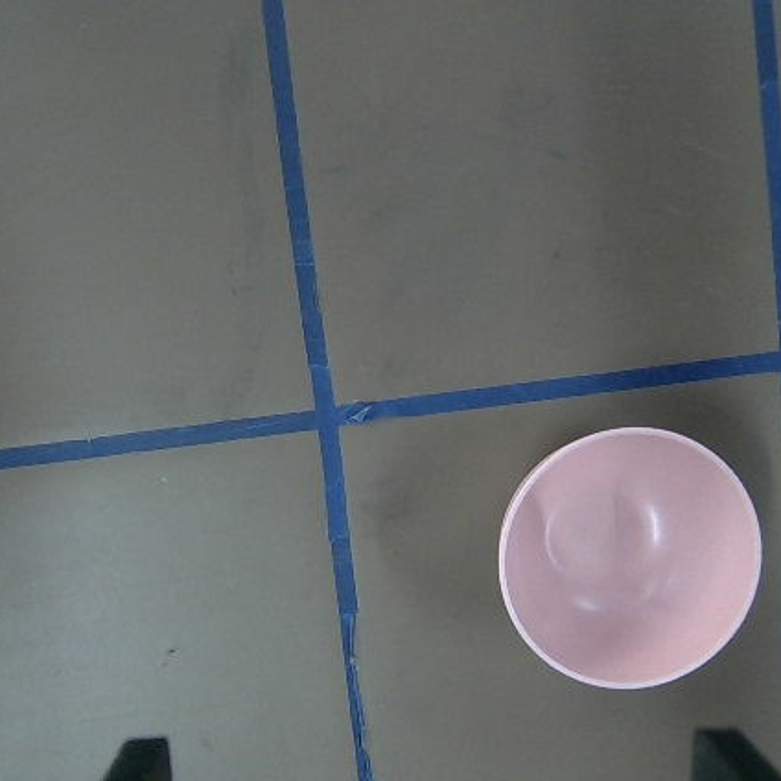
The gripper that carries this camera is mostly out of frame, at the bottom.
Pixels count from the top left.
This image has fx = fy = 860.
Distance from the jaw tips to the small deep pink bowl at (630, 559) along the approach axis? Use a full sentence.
For the fingertips to be even with the small deep pink bowl at (630, 559), the arm must advance 27.7 cm.
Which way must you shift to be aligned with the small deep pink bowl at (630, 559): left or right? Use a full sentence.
Aligning the TCP with the small deep pink bowl at (630, 559) requires a shift to the right.
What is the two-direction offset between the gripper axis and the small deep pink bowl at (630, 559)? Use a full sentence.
In the end effector's frame, pointing the fingers straight at the small deep pink bowl at (630, 559) calls for a shift of 12.2 cm to the right and 2.9 cm down.
